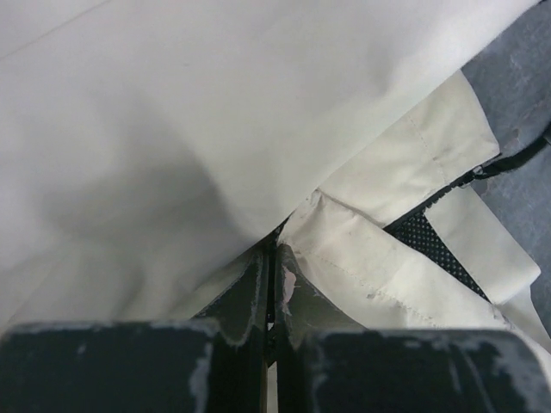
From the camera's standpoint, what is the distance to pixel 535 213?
204 mm

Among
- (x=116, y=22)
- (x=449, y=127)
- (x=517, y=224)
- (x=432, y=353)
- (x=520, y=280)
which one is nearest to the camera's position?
(x=432, y=353)

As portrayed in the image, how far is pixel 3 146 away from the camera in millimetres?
99

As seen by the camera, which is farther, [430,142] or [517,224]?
[517,224]

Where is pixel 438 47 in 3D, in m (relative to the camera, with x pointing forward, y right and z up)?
(0.116, 0.051, 0.050)

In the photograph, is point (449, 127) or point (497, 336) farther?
point (449, 127)

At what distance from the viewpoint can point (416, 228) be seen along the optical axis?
0.547ft

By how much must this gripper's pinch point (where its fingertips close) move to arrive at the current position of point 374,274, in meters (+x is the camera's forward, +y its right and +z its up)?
(0.008, 0.043, -0.010)

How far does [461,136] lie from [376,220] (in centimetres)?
5.1

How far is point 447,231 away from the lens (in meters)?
0.17

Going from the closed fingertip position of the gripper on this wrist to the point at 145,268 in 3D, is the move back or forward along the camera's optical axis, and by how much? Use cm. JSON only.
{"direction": "back", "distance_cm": 2.9}

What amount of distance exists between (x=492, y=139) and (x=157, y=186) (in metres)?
0.14

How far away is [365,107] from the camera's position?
0.13 meters

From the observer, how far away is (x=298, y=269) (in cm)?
11.4

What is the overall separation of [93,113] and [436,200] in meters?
0.14

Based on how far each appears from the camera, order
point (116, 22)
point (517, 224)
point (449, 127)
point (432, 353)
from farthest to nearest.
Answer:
point (517, 224)
point (449, 127)
point (116, 22)
point (432, 353)

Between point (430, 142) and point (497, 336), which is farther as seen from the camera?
point (430, 142)

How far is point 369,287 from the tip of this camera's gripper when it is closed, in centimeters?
4.5

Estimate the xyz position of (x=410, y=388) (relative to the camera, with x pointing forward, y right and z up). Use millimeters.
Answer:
(30, 11, -15)

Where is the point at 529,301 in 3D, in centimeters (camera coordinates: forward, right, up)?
(20.9, 14.5, -5.4)

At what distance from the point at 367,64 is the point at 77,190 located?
9.7cm

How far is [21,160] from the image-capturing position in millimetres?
101

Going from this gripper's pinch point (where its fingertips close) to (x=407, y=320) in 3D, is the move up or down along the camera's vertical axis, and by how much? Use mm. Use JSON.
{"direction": "down", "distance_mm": 31}

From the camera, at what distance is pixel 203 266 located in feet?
0.41

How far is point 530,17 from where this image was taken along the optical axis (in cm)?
16.8

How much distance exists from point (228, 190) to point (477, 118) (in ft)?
0.36

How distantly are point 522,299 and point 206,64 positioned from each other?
0.20 m
